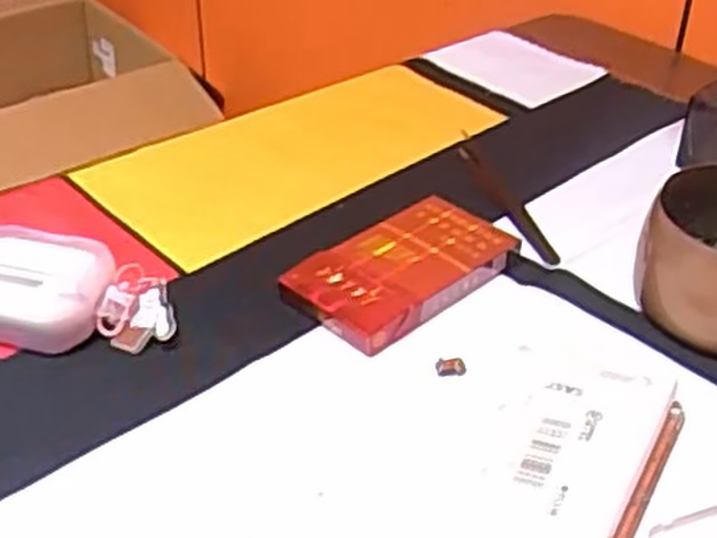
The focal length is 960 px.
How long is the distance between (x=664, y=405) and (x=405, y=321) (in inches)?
4.31

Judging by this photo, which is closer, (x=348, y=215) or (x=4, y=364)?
(x=4, y=364)

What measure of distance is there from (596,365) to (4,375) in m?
0.234

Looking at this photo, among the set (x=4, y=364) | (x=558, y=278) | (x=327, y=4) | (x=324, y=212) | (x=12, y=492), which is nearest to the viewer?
(x=12, y=492)

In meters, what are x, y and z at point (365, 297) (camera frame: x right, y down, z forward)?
(0.003, 0.012, 0.402)

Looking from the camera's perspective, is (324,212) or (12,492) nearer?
(12,492)

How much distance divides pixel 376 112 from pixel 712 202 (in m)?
0.206

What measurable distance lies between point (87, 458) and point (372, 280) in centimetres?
13.7

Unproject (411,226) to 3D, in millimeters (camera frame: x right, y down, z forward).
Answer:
(25, -20, 447)

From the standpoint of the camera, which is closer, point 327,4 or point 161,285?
point 161,285

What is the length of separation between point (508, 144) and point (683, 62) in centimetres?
19.0

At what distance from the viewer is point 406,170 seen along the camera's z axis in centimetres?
52.3

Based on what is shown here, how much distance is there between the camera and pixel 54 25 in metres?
1.188

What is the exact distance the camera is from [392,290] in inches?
16.00

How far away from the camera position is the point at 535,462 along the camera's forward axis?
1.069ft

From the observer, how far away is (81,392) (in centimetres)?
37.8

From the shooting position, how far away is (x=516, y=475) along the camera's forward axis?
1.056 feet

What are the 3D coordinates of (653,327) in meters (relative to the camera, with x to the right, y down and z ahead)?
(0.127, 0.025, 0.408)

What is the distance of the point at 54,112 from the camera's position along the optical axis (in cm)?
99.6

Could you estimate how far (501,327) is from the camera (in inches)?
15.66

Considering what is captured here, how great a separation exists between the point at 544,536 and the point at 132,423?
15.6 cm

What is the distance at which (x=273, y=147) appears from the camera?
54.1 centimetres

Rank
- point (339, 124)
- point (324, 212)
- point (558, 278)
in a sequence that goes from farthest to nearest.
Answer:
point (339, 124)
point (324, 212)
point (558, 278)
